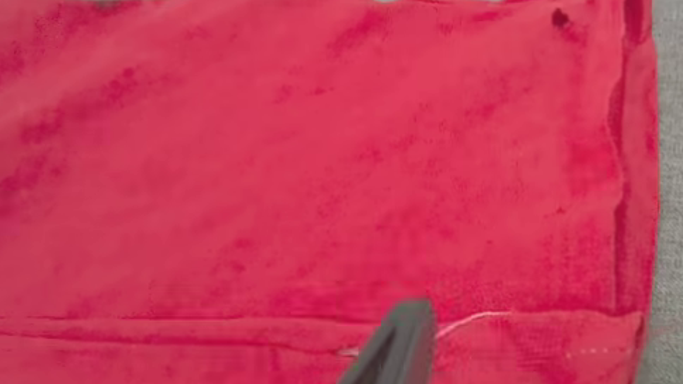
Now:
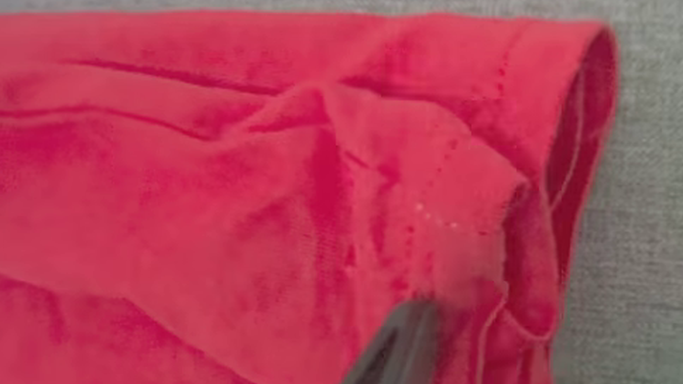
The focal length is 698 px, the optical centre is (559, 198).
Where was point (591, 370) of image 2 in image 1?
out of view
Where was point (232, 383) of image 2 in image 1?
out of view
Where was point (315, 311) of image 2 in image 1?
out of view
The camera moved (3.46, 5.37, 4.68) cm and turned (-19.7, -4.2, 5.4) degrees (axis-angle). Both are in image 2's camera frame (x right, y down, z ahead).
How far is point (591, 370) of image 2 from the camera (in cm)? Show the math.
Match in image 1: out of view, so can't triangulate
Depth ≈ 12.0 cm
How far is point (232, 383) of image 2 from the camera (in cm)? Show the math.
Match in image 1: out of view, so can't triangulate
Depth ≈ 13.0 cm
